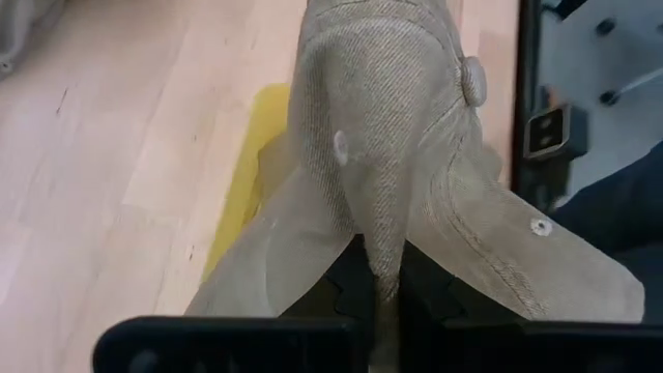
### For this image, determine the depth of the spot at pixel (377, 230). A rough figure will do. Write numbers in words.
ninety-two millimetres

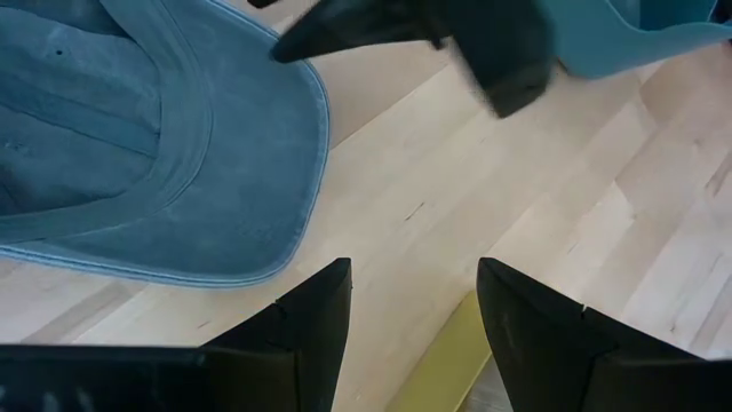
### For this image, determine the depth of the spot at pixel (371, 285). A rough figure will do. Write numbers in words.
two hundred sixty millimetres

